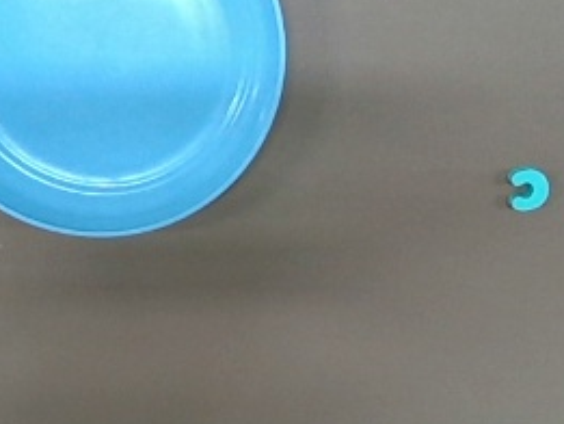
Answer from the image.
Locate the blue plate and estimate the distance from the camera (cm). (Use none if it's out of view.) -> 98,46, 44.6 centimetres
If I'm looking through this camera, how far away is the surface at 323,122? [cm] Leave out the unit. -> 47.4
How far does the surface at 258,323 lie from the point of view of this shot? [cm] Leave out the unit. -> 50.7
